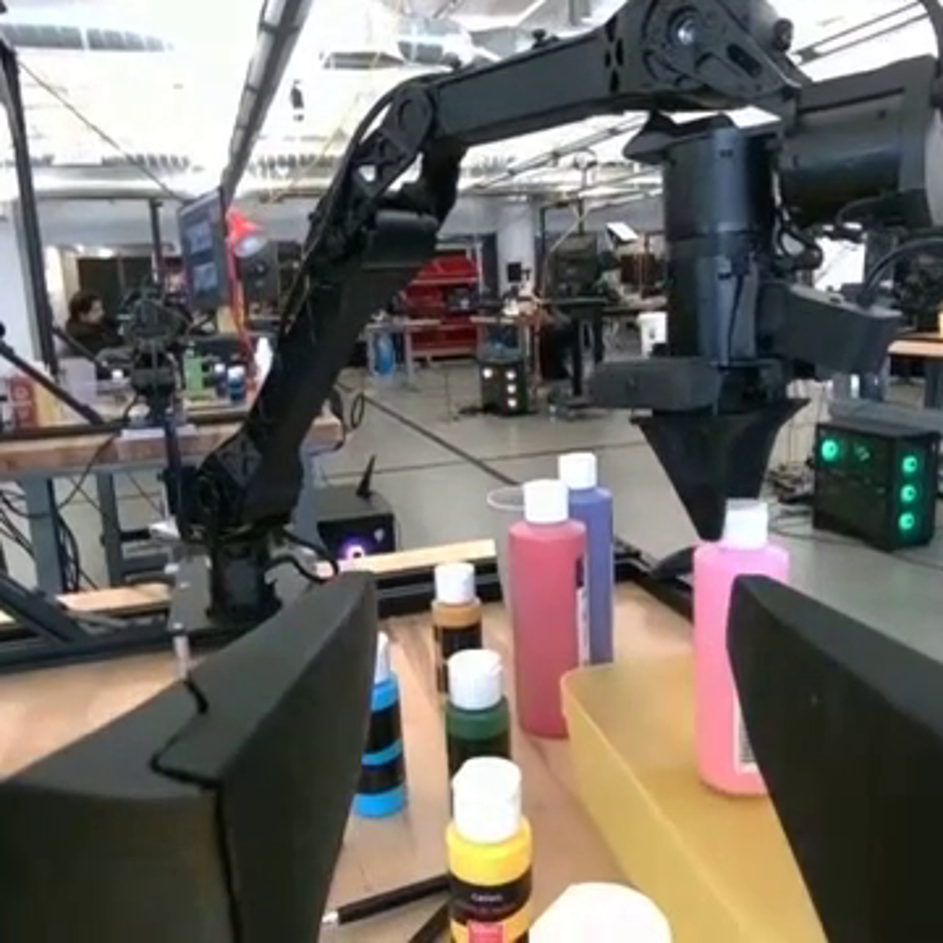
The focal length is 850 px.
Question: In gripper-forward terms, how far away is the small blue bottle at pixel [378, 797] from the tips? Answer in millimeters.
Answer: Approximately 279 millimeters.

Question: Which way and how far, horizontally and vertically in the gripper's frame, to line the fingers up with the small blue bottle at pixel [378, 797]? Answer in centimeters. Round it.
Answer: You'd move 7 centimeters left and 28 centimeters down.

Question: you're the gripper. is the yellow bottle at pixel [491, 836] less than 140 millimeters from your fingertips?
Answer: no

